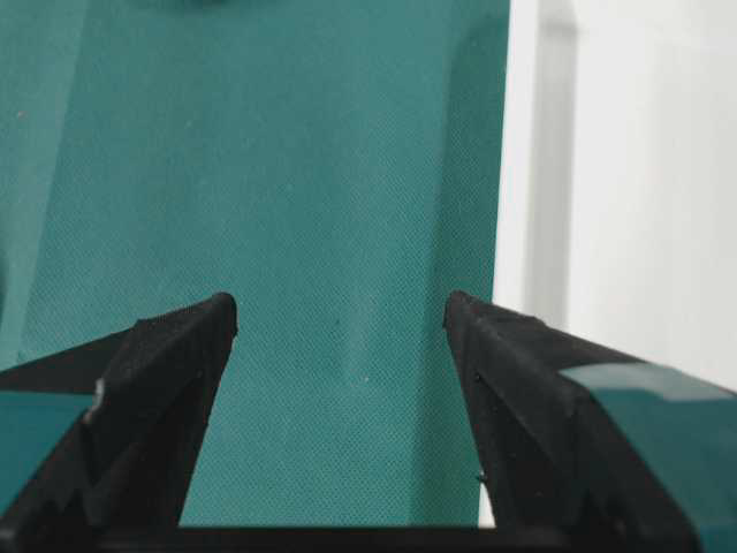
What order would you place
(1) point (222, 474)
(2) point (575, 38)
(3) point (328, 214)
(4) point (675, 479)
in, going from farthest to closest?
(2) point (575, 38)
(3) point (328, 214)
(1) point (222, 474)
(4) point (675, 479)

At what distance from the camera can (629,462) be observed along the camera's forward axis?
0.259 ft

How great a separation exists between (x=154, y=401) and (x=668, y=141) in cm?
26.0

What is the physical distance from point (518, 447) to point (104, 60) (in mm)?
225

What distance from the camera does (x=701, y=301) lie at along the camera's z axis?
29.1cm

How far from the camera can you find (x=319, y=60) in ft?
0.951

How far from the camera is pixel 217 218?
27.2 cm

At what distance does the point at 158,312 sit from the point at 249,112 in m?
0.082

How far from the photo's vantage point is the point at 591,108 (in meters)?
0.302

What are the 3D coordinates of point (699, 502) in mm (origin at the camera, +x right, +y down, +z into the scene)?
(35, 23, 79)

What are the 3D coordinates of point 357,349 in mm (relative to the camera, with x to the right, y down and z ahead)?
(-2, 23, 271)

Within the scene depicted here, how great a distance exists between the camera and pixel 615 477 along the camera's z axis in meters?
0.078

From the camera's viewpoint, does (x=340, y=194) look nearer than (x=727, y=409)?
No

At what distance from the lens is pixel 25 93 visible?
27.1 cm

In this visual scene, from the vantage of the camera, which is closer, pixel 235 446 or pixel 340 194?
pixel 235 446

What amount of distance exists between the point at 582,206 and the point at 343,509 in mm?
147

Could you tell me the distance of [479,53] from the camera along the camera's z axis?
30.1 cm

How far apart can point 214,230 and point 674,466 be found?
215 mm

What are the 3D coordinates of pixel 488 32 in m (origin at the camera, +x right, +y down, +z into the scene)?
(0.051, -0.103, 0.303)

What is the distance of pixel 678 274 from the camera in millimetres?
293

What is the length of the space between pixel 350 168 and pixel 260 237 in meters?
0.043

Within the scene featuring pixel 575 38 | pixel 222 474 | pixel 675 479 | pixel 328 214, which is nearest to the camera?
pixel 675 479

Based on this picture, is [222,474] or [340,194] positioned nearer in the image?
[222,474]
